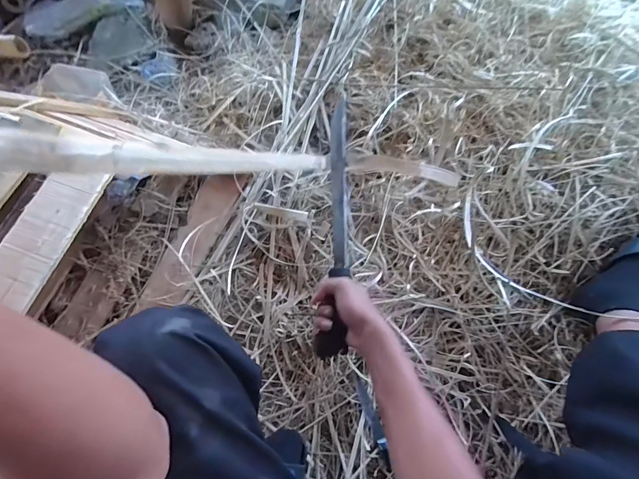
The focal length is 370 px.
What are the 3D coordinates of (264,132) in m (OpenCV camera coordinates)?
(-0.125, -0.246, 0.857)

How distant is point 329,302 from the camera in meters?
0.486

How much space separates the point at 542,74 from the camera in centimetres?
69.7

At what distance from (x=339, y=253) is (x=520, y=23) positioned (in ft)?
2.346

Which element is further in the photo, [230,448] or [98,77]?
[98,77]

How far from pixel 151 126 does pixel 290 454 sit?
2.294ft

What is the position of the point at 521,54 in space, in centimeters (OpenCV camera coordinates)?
(43.9, -39.9, 77.7)

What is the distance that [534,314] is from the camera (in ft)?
2.070

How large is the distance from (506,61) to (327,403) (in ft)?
2.572

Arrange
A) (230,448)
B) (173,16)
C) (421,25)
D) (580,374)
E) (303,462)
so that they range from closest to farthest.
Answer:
(230,448) < (580,374) < (303,462) < (421,25) < (173,16)

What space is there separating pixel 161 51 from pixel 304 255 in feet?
2.298

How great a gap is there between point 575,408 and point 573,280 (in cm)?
28.9

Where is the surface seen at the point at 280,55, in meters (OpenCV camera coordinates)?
(-0.093, -0.452, 0.912)

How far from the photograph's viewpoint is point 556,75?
702mm

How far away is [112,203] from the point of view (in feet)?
2.558

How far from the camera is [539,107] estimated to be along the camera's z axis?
69.9cm

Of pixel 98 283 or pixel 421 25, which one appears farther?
pixel 421 25

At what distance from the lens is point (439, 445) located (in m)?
0.330

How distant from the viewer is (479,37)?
0.795m

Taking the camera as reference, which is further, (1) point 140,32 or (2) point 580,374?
(1) point 140,32

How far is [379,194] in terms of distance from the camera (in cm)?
75.6

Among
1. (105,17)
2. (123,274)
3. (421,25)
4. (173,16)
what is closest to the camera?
(123,274)

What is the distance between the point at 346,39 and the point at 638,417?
85.8 centimetres
